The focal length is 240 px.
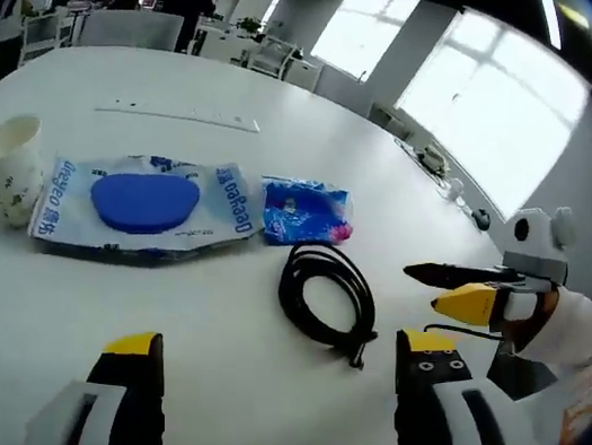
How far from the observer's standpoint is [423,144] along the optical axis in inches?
83.00

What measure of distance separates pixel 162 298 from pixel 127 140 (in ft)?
0.710

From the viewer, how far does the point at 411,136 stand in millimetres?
2215

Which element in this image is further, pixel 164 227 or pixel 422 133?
pixel 422 133

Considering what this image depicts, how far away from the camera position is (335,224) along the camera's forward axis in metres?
0.307

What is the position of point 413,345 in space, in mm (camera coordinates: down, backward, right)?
(56, -91, 56)

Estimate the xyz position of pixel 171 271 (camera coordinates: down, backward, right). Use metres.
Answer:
(0.038, -0.167, -0.098)

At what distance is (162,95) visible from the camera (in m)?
0.355

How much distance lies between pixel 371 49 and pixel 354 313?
11.727ft

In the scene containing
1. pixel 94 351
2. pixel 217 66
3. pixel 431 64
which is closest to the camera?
pixel 94 351

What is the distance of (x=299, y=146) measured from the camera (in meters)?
0.449

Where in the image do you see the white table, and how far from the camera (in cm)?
(194, 334), 14.4 cm

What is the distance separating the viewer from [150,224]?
0.553ft

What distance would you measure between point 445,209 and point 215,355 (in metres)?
0.940

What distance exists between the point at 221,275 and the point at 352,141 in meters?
0.613

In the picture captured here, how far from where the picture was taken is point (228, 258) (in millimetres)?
204

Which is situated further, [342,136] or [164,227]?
[342,136]

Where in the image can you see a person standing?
(183,2)

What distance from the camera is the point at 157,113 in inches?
12.01
